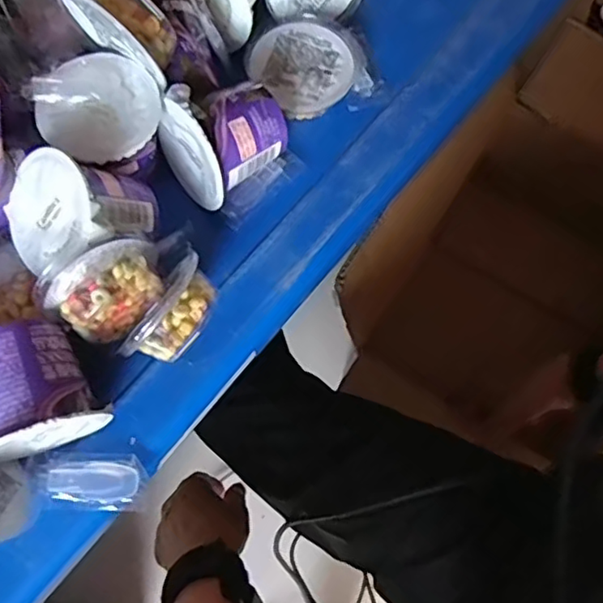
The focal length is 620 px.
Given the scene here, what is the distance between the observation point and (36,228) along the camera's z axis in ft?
1.125

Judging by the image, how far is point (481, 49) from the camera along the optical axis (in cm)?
46.4

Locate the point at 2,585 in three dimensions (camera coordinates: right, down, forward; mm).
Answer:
(-167, 159, 336)

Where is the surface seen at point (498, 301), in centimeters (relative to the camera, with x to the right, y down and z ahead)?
(29.6, 0.0, 93.4)

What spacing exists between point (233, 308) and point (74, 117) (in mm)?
142

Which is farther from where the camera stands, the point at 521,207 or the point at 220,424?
the point at 521,207

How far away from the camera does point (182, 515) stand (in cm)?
46.7

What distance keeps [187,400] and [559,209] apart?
0.666m

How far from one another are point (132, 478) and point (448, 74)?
34.9 centimetres

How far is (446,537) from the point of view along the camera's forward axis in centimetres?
42.7

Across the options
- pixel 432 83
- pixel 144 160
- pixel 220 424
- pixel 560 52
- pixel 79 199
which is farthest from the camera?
pixel 560 52

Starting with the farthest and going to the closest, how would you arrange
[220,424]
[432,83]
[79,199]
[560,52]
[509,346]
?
[509,346] → [560,52] → [220,424] → [432,83] → [79,199]

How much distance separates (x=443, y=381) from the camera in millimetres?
985

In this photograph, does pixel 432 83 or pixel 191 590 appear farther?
pixel 432 83

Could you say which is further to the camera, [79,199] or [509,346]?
[509,346]

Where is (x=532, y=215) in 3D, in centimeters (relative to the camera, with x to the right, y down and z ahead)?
(32.3, -11.9, 87.6)

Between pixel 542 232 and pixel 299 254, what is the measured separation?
0.591 metres

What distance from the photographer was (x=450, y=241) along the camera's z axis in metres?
0.930

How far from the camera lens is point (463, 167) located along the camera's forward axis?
88.4 centimetres

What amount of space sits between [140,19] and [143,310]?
0.155 metres

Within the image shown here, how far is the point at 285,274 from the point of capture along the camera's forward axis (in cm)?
39.7

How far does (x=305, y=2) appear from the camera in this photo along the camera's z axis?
1.441 feet

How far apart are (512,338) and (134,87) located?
0.740 m
